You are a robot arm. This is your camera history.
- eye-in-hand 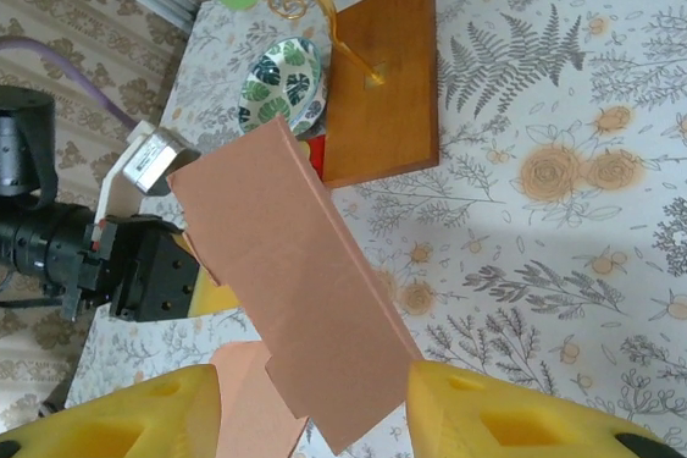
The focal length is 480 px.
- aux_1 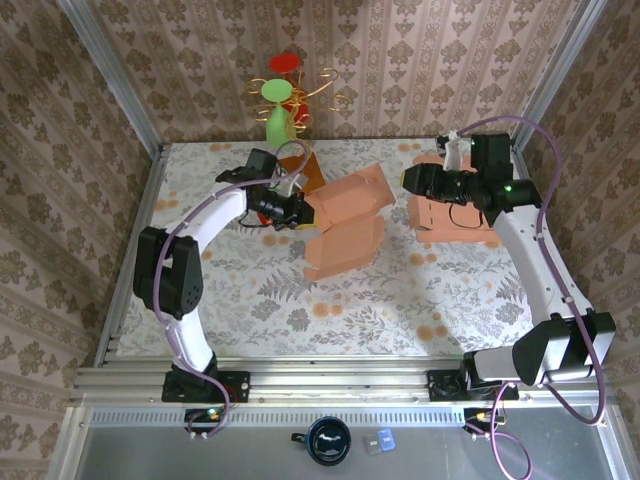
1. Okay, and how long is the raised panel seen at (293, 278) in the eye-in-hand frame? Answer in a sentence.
I make the raised panel seen at (293, 278) in the eye-in-hand frame about 0.099 meters.
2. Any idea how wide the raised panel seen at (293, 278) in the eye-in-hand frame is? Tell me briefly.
About 0.041 meters across.
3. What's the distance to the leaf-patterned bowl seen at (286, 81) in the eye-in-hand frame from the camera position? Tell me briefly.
Somewhere near 0.569 meters.
